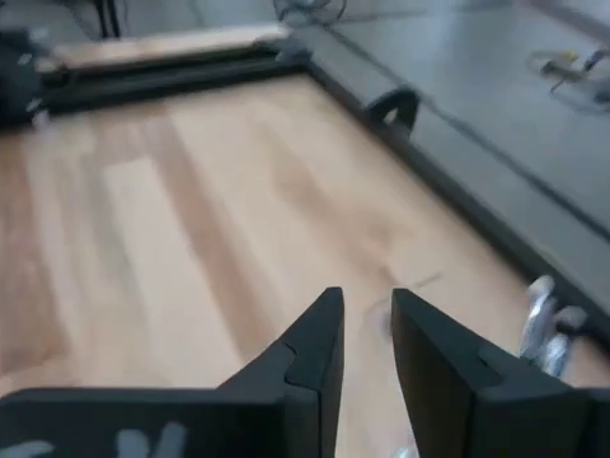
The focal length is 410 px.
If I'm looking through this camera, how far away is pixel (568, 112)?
~90.6 inches
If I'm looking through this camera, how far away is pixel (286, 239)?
~13.4 inches
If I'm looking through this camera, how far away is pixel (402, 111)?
~18.4 inches
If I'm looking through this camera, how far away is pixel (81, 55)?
~20.0 inches
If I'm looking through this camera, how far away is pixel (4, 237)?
~12.8 inches
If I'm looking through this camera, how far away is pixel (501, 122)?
~85.1 inches
